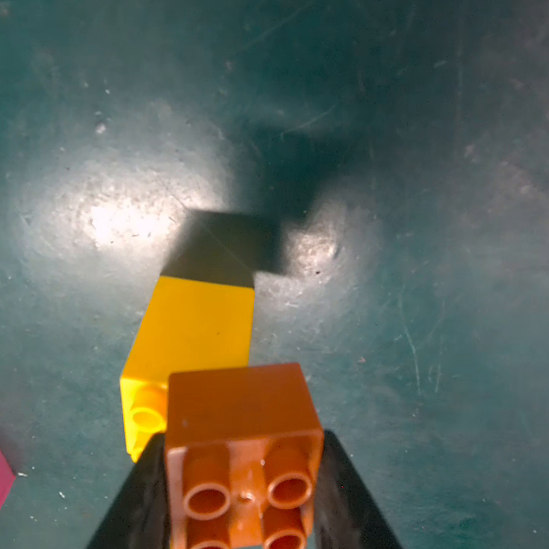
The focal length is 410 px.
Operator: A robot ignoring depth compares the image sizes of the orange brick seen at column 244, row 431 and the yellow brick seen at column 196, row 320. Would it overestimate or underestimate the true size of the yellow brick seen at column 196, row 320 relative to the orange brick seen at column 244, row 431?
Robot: underestimate
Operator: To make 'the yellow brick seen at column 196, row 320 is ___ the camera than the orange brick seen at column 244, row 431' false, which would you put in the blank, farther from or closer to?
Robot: closer to
